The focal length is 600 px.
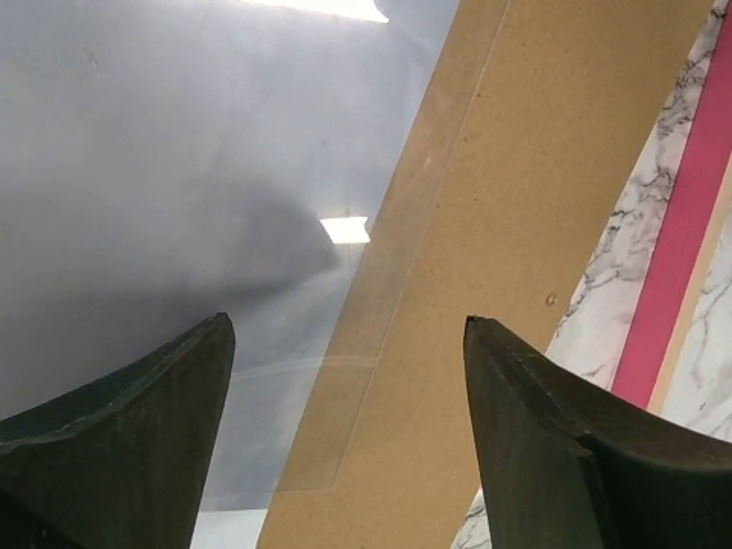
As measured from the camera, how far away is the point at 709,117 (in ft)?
0.806

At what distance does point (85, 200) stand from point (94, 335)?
0.031 metres

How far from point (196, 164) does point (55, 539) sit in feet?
0.282

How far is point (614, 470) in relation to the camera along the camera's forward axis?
0.204 ft

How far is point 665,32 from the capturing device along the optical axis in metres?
0.216

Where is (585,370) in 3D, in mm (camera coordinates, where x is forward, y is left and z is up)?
(271, -100, -44)

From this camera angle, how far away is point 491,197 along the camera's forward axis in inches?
7.55

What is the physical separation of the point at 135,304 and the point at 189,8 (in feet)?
0.217

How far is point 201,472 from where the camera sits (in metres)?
0.127

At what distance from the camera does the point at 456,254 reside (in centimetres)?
19.2

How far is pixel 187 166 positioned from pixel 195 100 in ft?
0.048

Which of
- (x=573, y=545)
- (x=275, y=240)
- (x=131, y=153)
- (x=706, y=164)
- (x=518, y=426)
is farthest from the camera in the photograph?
(x=706, y=164)

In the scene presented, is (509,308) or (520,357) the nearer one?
(520,357)

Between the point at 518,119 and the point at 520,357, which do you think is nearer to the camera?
the point at 520,357

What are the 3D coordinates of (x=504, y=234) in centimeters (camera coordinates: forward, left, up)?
(20.2, -4.7, 1.4)

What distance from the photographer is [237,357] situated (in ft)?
0.519

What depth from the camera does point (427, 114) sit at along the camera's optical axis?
0.545 ft

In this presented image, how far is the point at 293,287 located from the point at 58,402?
77mm

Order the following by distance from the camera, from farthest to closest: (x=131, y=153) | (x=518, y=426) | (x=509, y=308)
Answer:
(x=509, y=308), (x=131, y=153), (x=518, y=426)

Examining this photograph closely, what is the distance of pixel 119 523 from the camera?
0.086 m

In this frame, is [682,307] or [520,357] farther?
[682,307]

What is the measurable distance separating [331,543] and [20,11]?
180mm

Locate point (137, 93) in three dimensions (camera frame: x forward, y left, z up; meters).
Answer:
(0.122, 0.047, 0.038)
